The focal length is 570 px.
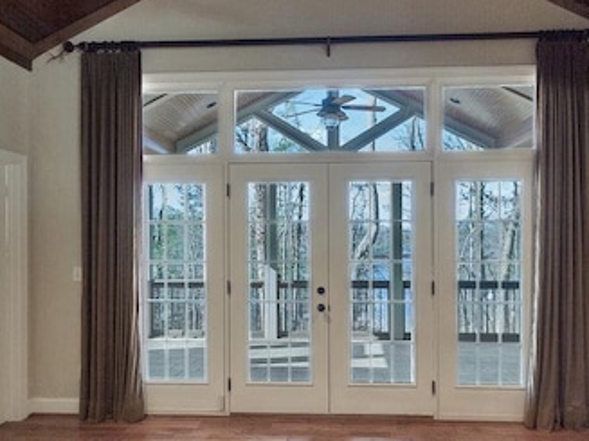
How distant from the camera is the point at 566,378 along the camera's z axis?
4345 mm

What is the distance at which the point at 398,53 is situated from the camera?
4728 mm

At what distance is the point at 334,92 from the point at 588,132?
203cm

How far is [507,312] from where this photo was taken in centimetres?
462

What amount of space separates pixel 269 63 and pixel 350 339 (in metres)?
2.38

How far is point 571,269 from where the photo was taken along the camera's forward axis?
438cm

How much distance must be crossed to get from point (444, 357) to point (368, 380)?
65 cm

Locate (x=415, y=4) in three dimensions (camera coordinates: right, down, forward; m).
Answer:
(0.98, -1.74, 4.72)

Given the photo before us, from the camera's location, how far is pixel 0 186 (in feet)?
15.2

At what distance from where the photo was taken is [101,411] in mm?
4611

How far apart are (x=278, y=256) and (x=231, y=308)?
0.59m

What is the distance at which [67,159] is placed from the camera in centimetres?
489

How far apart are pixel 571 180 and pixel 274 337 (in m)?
2.67

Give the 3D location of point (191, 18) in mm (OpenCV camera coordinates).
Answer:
(-849, -1661, 4849)

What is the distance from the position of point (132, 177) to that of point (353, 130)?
1.86 m

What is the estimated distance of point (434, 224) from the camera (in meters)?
4.67

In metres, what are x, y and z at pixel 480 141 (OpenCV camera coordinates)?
(1.52, -0.64, 4.71)

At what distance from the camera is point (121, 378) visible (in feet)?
15.2
